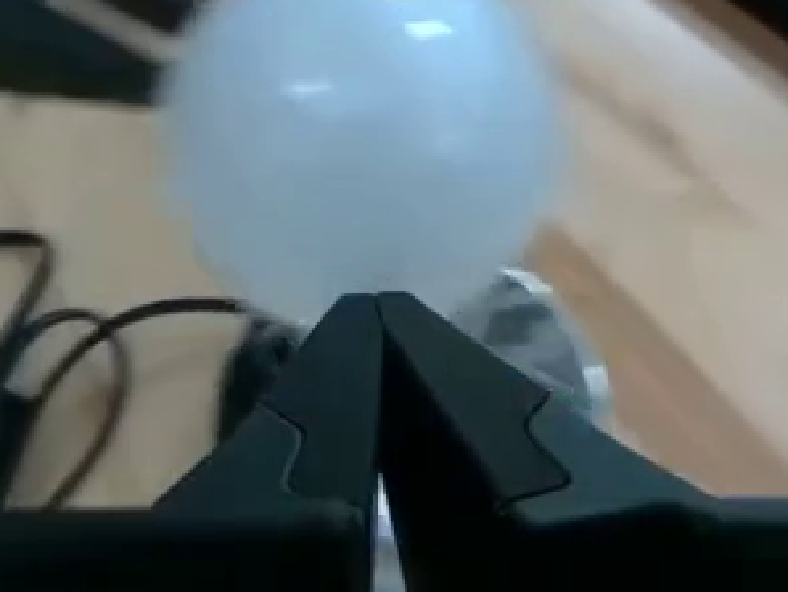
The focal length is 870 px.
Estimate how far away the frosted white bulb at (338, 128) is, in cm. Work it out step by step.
Actual size ≈ 5.6 cm
Endpoints: (167, 142), (554, 112)
Size in pixels = √((554 − 167)² + (142 − 112)²) = 388 px
Distance = focal length × actual size ÷ size in pixels = 870 × 5.6 ÷ 388 = 12.6 cm
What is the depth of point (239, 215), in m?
0.120
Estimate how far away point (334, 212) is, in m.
0.117
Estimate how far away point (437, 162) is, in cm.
11.6
